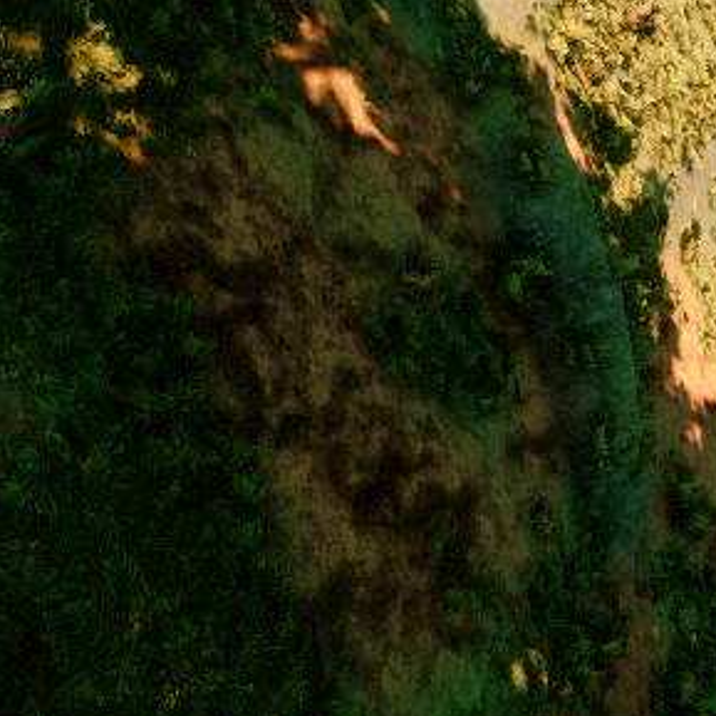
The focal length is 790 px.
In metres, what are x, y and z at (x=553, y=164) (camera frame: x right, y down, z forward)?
(2.26, -2.32, 9.37)

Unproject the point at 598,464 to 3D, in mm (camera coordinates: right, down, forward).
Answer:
(2552, 1066, 9266)

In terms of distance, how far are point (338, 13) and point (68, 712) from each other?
6154 mm

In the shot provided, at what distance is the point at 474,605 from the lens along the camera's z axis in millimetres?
6796

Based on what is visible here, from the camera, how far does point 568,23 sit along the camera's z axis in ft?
35.7

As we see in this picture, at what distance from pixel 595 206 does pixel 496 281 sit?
185cm

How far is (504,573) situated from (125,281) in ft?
15.4

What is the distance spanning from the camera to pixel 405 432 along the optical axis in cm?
662

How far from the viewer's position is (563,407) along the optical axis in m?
9.38

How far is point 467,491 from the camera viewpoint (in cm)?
728

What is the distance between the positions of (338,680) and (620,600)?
5286mm

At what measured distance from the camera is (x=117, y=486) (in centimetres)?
358

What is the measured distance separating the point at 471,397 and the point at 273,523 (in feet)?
9.79

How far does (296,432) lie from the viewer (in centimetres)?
543

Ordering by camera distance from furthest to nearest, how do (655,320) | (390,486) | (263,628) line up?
(655,320), (390,486), (263,628)

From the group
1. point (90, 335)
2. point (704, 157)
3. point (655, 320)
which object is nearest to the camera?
point (90, 335)

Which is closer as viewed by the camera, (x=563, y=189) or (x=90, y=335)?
(x=90, y=335)

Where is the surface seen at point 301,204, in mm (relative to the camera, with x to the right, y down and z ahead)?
(-458, -1214, 6023)

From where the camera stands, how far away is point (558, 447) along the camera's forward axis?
9.16m

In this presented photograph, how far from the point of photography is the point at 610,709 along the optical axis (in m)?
8.90

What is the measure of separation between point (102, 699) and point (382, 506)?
311cm

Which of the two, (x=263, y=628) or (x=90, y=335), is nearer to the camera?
(x=90, y=335)

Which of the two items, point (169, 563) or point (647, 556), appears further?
point (647, 556)
